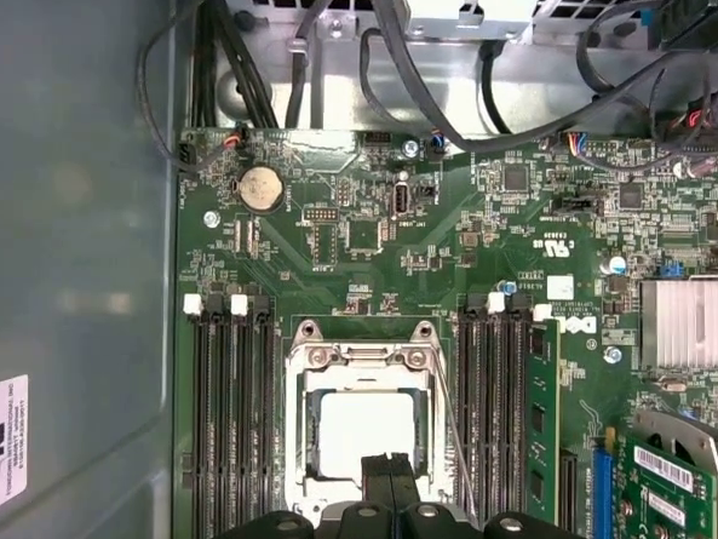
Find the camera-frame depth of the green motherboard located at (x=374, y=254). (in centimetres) about 23.0 cm
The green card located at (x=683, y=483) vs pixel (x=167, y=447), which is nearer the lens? the green card located at (x=683, y=483)
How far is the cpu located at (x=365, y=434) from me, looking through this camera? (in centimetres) about 21.7 cm
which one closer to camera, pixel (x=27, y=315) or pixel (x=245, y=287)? pixel (x=27, y=315)
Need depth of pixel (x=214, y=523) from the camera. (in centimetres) about 21.9 cm
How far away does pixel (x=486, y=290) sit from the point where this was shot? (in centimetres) about 23.2 cm
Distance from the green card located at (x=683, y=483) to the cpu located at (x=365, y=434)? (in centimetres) about 12.5 cm
